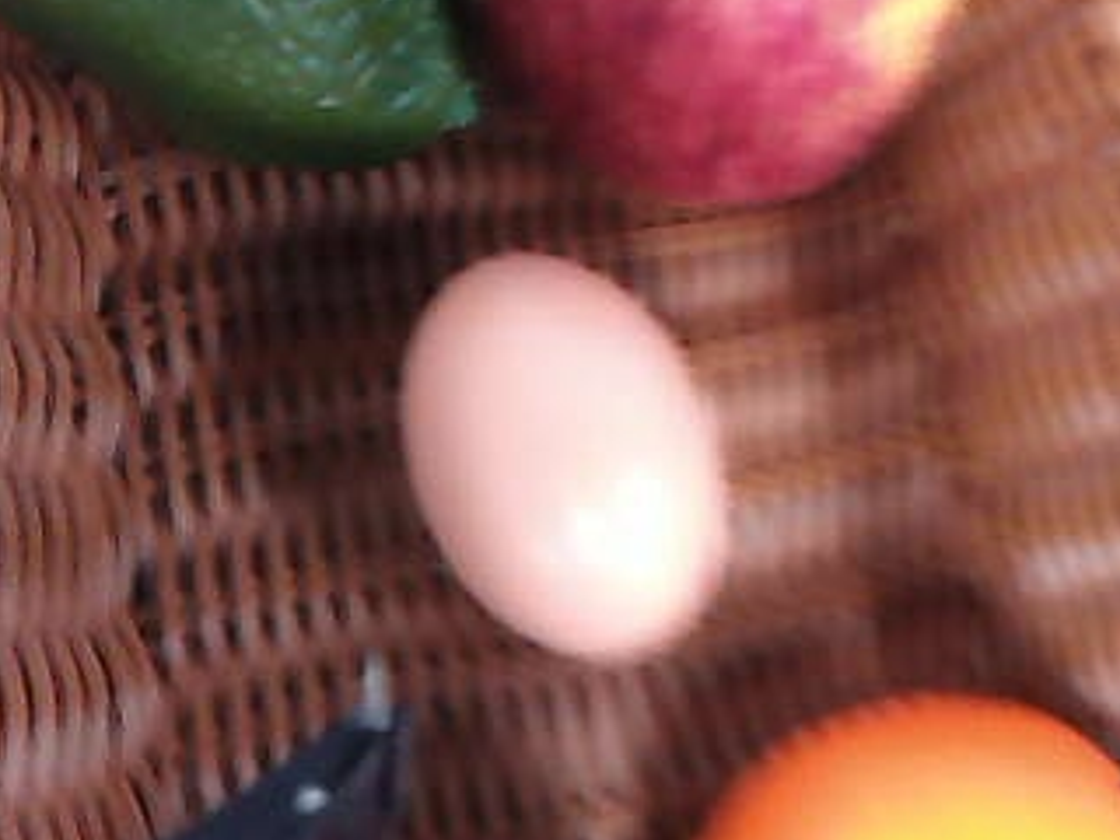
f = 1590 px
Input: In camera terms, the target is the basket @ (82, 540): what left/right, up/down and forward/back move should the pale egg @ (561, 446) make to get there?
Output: left 7.0 centimetres, down 1.4 centimetres, forward 1.2 centimetres
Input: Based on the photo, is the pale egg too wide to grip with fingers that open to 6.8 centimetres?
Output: no
